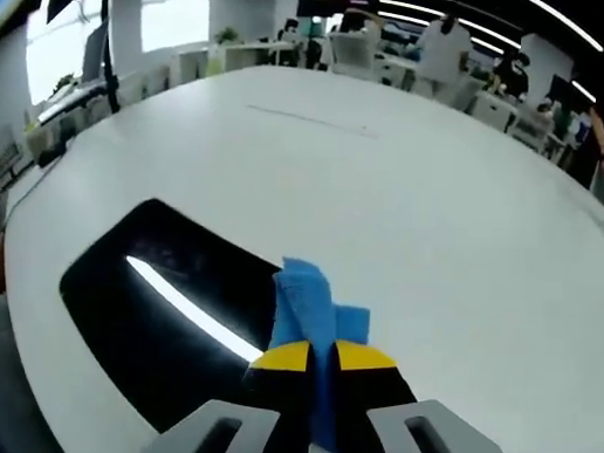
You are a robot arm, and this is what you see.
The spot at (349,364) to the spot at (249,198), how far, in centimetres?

21.5 centimetres

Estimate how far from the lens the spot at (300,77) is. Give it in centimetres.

81.7 centimetres

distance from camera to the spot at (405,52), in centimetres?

458.3 centimetres

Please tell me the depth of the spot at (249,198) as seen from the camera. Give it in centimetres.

26.7 centimetres

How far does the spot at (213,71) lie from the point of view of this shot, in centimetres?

323.5 centimetres

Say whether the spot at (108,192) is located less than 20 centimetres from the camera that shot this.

no

